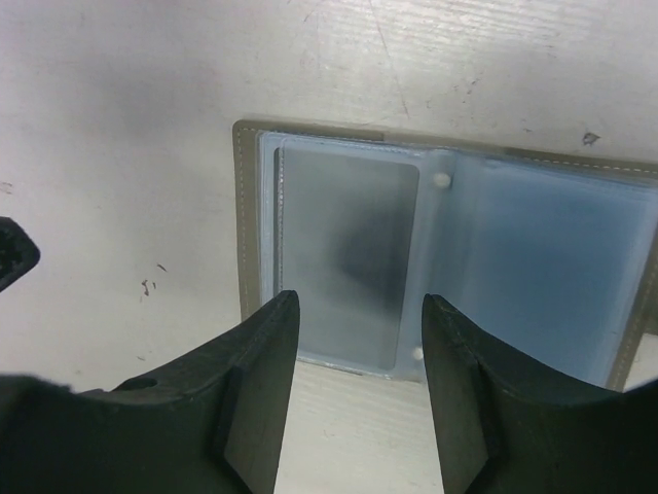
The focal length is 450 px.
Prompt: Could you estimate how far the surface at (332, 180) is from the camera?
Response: 17.1 cm

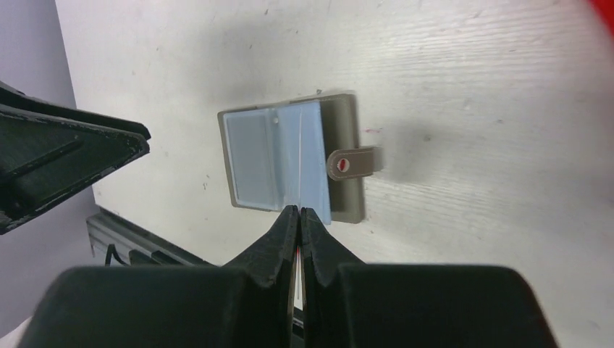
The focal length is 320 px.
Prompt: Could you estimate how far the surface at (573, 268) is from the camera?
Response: 18.2 cm

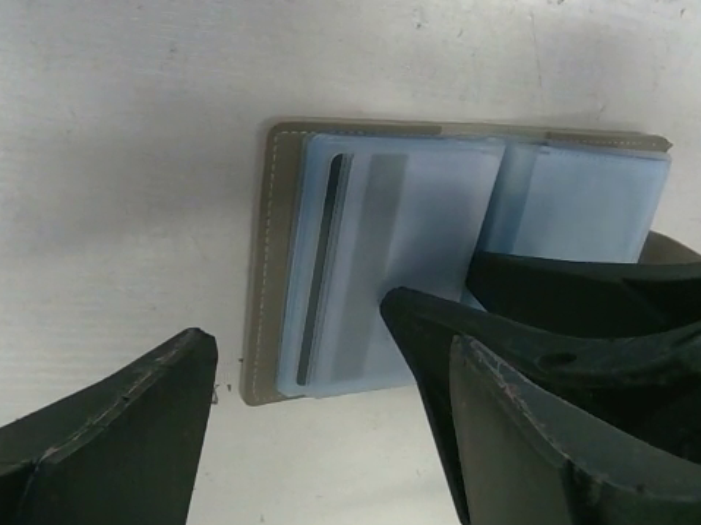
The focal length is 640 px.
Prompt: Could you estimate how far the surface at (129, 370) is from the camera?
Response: 11.5 cm

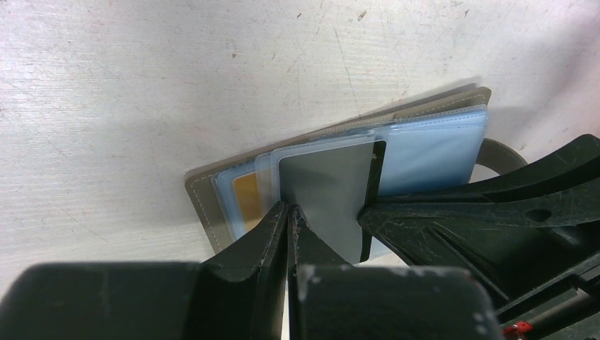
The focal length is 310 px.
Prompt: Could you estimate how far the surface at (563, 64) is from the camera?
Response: 18.5 cm

